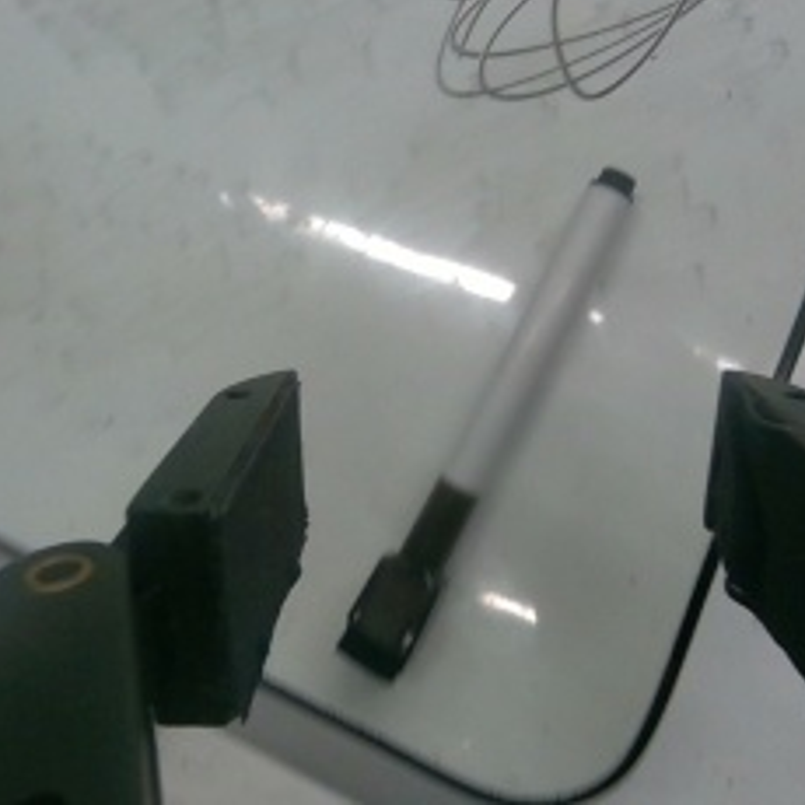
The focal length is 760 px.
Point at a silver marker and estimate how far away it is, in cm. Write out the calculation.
Position in the image: (537, 358)
Endpoints: (361, 667), (633, 181)
Span in pixels = sqrt((633 - 361)^2 + (667 - 181)^2) = 557 px
True span: about 12.5 cm
Distance from the camera = focal length * true span / span in pixels = 760 * 12.5 / 557 = 17.1 cm
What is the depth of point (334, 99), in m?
0.187
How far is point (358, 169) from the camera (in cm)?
18.4
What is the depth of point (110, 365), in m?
0.196
